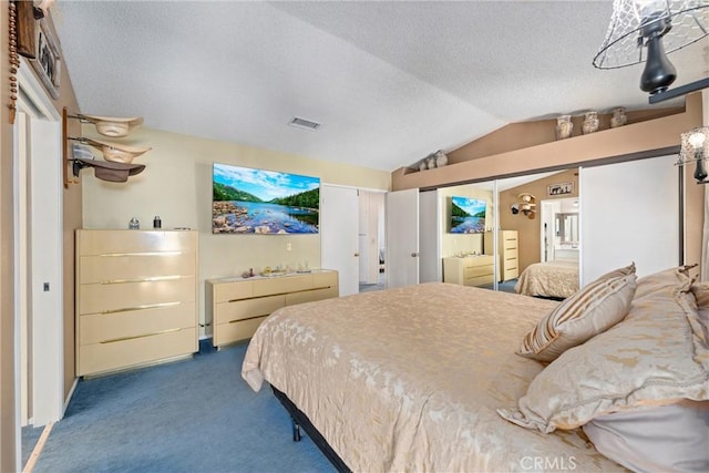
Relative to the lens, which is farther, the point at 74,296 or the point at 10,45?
the point at 74,296

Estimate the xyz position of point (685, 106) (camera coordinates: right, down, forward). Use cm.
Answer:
(311, -122, 283)

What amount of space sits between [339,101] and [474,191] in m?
2.41

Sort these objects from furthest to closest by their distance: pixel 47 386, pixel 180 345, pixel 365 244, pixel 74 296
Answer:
pixel 365 244 > pixel 180 345 > pixel 74 296 > pixel 47 386

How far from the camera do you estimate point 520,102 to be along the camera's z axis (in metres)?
3.41

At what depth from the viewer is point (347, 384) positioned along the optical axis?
4.30ft

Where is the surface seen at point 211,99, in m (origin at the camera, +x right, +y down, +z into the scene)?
(-1.43, -1.37, 3.00)

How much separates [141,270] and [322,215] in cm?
253

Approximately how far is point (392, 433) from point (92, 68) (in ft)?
11.0

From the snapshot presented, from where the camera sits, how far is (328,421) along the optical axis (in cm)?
139

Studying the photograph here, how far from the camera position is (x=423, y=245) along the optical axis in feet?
16.6

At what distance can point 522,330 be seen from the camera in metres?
1.64

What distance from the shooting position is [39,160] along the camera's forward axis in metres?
2.01

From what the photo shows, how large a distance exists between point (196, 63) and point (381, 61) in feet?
5.20

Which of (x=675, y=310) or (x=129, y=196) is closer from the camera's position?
(x=675, y=310)

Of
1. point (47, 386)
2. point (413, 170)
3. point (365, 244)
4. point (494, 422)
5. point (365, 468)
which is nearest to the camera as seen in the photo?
point (494, 422)

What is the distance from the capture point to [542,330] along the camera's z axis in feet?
3.98

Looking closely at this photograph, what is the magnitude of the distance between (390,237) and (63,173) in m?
4.39

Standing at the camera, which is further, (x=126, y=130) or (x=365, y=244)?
(x=365, y=244)

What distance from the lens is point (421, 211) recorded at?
5117 mm

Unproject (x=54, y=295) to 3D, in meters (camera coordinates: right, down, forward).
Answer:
(-2.05, 0.40, 2.05)

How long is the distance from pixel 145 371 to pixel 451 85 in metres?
4.10

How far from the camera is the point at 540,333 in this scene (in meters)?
1.22
